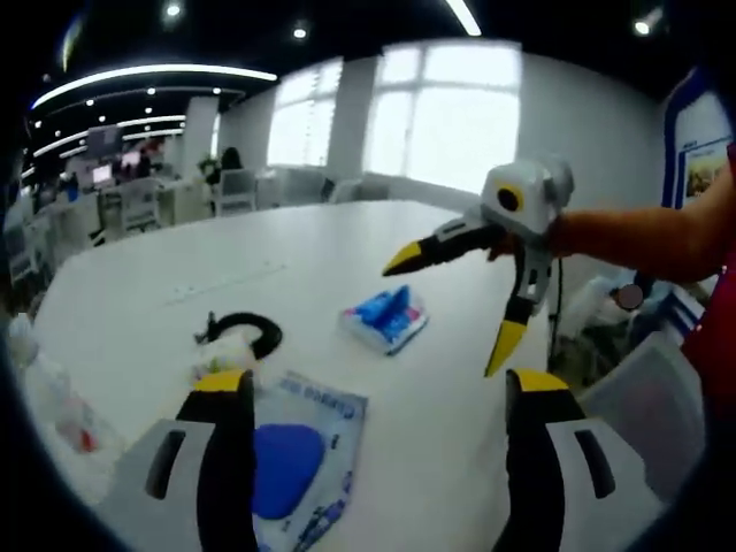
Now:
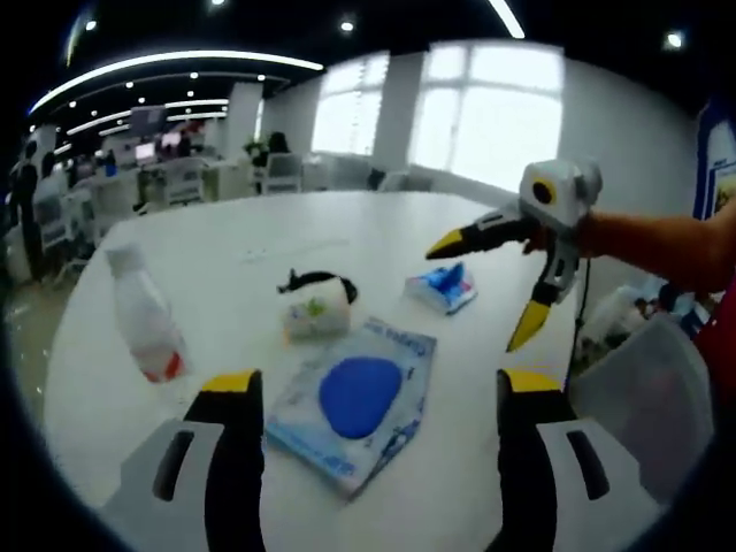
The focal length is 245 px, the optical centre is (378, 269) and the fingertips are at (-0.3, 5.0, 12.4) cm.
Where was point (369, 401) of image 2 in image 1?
[286, 476]
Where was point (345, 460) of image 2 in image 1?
[262, 542]
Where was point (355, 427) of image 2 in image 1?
[272, 506]
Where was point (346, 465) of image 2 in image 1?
[264, 546]
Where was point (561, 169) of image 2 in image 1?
[528, 172]
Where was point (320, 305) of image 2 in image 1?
[222, 365]
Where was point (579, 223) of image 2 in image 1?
[549, 228]
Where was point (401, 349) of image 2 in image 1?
[325, 411]
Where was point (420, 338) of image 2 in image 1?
[347, 397]
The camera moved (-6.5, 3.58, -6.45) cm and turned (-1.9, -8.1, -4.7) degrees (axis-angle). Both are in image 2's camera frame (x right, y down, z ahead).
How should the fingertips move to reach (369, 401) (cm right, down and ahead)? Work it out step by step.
In image 1: (286, 476)
Lens distortion: too large to triangulate
Depth ≈ 22.0 cm
Right of the camera ≈ -0.8 cm
Down from the camera ≈ 13.3 cm
From the fingertips = (right, down, depth) − fingertips = (-0.8, 13.3, 22.0) − (-0.3, 5.0, 12.4) = (-0.5, 8.3, 9.6) cm
If I closed now, would that point be between the fingertips? no
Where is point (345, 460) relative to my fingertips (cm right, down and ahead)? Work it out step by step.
In image 1: (262, 542)
Lens distortion: too large to triangulate
Depth ≈ 15.7 cm
Right of the camera ≈ -2.7 cm
Down from the camera ≈ 16.0 cm
From the fingertips = (right, down, depth) − fingertips = (-2.7, 16.0, 15.7) − (-0.3, 5.0, 12.4) = (-2.4, 11.0, 3.3) cm
If I closed now, would that point be between the fingertips? no
